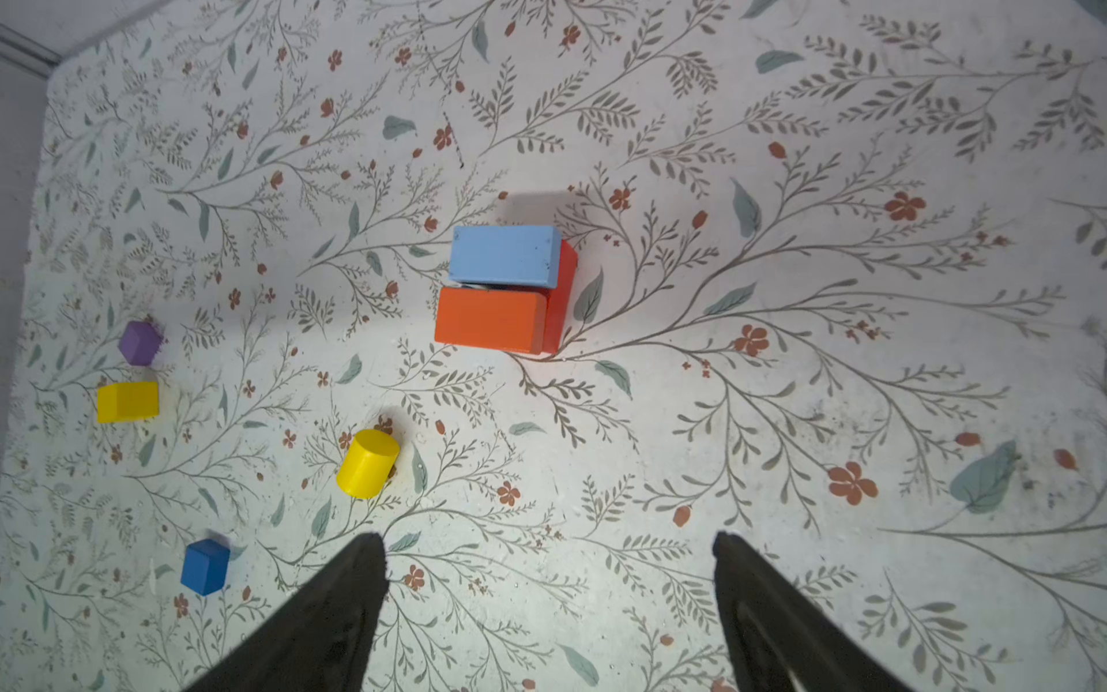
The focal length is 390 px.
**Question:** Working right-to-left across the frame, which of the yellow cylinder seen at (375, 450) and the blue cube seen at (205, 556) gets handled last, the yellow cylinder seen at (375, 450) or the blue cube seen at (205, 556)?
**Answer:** the blue cube

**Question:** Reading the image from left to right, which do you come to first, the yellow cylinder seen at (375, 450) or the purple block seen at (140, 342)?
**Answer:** the purple block

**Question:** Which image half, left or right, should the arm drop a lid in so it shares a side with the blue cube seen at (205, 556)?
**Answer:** left

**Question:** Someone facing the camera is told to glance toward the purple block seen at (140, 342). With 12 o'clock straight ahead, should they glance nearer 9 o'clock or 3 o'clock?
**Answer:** 3 o'clock

